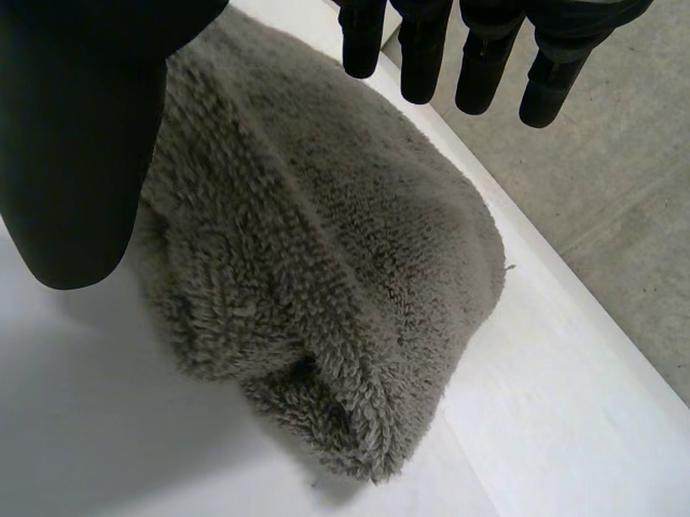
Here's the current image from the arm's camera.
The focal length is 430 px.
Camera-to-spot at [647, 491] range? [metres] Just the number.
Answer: 0.256
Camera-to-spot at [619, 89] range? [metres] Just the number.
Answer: 0.616
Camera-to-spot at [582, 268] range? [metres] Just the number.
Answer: 0.631
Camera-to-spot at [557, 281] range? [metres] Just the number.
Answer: 0.500
